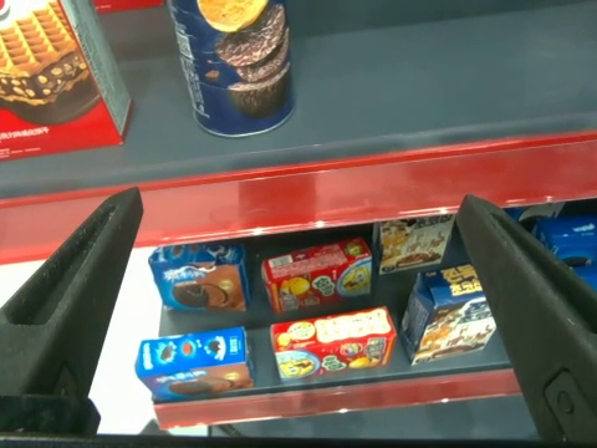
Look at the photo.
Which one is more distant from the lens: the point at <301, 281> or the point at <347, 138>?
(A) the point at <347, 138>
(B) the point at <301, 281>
B
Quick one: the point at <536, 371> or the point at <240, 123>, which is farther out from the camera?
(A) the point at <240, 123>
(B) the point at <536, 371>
A
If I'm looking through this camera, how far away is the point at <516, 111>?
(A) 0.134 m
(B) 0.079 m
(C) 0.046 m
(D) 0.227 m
D
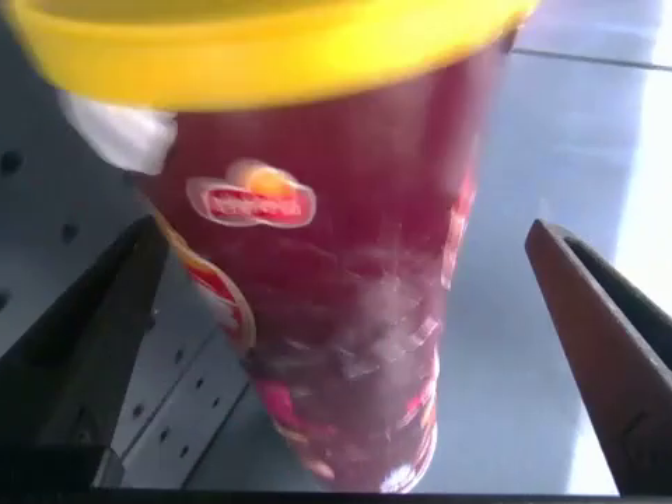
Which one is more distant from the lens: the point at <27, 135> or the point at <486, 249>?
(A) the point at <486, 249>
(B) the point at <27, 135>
A
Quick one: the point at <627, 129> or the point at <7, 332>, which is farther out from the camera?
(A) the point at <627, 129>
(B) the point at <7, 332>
A
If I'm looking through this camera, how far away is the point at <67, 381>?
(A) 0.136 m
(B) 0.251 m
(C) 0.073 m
C
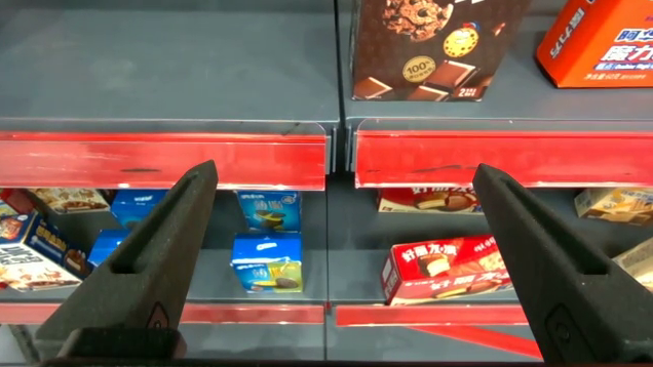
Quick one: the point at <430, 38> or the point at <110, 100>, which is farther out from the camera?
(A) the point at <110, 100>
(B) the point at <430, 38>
A
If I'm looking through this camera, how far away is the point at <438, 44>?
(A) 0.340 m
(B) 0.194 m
B
